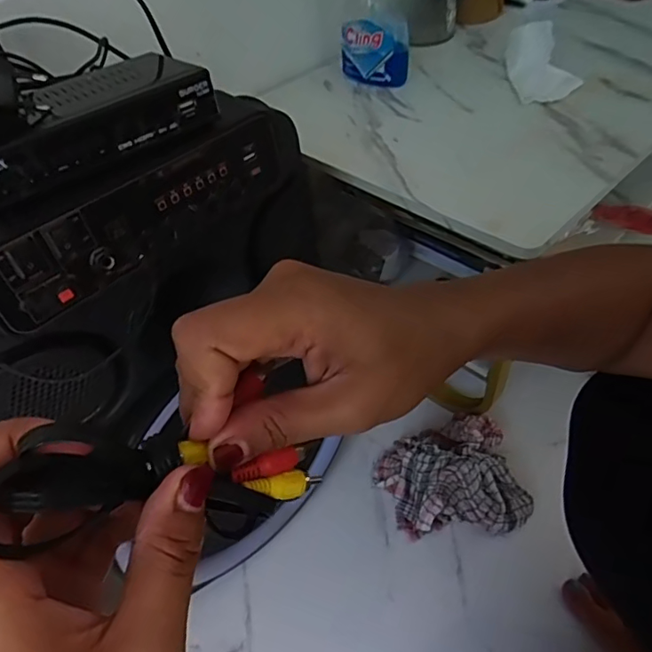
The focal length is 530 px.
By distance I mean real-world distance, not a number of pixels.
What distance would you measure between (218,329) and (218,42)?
34.38 inches

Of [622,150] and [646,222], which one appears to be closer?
[622,150]

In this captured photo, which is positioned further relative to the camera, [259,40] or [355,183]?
[259,40]

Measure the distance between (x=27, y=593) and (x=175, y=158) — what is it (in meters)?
0.299

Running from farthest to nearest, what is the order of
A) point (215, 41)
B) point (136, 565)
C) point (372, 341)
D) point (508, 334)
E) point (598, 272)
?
point (215, 41)
point (598, 272)
point (508, 334)
point (372, 341)
point (136, 565)

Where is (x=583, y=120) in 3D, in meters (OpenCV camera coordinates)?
(0.294, -0.235, 0.605)

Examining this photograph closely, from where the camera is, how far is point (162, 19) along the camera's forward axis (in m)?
0.888

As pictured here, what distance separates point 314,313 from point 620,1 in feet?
3.095

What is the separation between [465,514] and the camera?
0.682 meters

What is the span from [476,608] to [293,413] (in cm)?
56.0

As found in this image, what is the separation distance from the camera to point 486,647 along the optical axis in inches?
23.54

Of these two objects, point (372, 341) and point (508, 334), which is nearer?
point (372, 341)

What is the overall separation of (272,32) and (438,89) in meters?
0.307

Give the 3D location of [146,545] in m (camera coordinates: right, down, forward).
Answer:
(-0.056, 0.068, 0.164)

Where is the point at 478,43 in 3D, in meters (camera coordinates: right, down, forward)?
(0.228, -0.423, 0.790)

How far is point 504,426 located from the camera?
29.83 inches

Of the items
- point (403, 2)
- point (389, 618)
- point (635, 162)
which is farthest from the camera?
point (403, 2)

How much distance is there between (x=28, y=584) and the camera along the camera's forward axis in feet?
0.465

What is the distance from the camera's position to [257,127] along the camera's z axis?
408mm

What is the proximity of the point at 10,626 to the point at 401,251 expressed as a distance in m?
0.700

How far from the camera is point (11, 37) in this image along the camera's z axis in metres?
0.495

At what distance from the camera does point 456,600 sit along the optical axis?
63.5 cm

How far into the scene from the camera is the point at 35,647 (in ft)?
0.439
